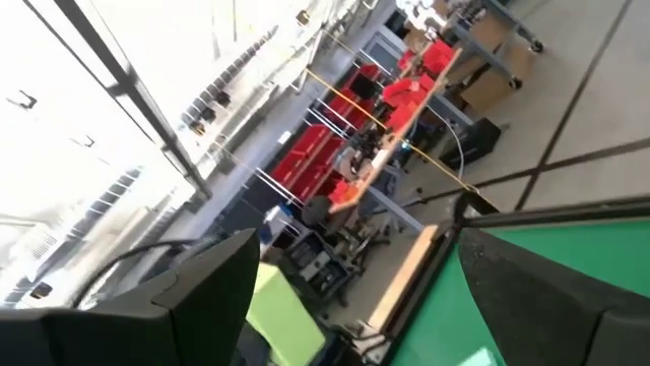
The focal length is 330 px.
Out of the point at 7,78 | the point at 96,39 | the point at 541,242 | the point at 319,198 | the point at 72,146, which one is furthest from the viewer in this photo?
the point at 319,198

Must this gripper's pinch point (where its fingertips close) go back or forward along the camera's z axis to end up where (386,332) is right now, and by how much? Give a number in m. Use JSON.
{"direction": "forward", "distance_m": 0.559}

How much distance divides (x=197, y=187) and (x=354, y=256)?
2174 millimetres

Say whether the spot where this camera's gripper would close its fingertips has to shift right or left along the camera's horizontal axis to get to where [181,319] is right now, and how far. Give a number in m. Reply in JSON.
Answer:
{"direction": "left", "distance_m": 0.037}

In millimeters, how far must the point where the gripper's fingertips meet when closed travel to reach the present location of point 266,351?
133

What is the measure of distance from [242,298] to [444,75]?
319.5 centimetres

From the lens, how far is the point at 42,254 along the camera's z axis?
3280 mm

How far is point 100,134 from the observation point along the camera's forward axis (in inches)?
118.85

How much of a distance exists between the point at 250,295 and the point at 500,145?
3139mm

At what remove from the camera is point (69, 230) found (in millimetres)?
3336

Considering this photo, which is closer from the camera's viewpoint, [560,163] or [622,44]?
[560,163]

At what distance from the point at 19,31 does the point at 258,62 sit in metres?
2.435

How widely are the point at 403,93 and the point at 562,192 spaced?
1446 millimetres

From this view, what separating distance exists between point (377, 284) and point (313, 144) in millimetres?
2134

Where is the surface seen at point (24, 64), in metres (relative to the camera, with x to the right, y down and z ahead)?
(-2.012, -0.805, 2.166)

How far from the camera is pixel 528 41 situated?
3.417 metres

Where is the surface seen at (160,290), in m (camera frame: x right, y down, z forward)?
(-0.032, 0.021, 0.064)

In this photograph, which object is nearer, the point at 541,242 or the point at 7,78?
the point at 541,242

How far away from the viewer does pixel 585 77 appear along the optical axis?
2380 mm

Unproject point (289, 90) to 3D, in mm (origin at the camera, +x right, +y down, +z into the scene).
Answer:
(-502, -1297, 4511)

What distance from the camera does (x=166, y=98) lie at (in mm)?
3488

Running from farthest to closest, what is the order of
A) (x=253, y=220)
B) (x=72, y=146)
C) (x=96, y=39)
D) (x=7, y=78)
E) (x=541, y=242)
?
(x=253, y=220) > (x=72, y=146) > (x=7, y=78) > (x=96, y=39) > (x=541, y=242)

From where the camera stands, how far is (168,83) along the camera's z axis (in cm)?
341.1

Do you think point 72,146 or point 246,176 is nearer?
point 72,146

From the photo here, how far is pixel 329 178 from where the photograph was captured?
4.406 meters

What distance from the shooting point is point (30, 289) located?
3.357 meters

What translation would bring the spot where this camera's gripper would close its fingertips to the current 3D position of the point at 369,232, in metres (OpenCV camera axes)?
(0.497, 0.539, 3.797)
